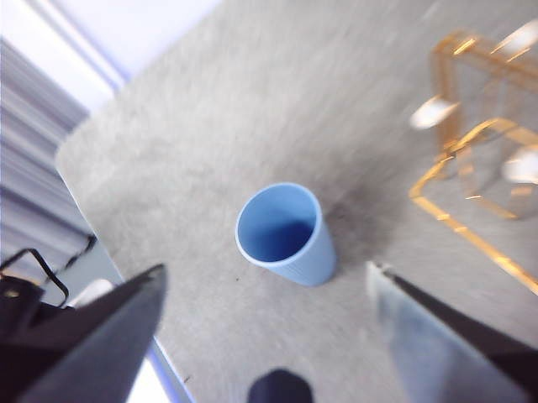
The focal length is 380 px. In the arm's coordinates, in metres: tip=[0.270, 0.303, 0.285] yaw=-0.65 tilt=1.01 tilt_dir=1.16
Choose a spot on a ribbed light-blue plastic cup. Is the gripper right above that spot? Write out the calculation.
Ribbed light-blue plastic cup: pixel (282, 235)
Spot straight below the gripper: (376, 384)
Offset right in the image ~ -0.075 m
Offset up in the image ~ 0.145 m
Image right, in the arm's axes = (cos(yaw), sin(yaw)) = (cos(-0.65), sin(-0.65)) = (0.796, -0.605)
Image up, in the arm's axes = (-sin(yaw), cos(yaw)) = (0.605, 0.796)
Move = offset right * image right + offset up * image up = -0.075 * (0.796, -0.605) + 0.145 * (0.605, 0.796) = (0.028, 0.161) m
New position = tip + move = (0.270, 0.303) + (0.028, 0.161) = (0.298, 0.464) m
Length of the move = sqrt(0.028**2 + 0.161**2) = 0.163 m
Lined up (within 0.02 m)? 0.163 >= 0.02, so no
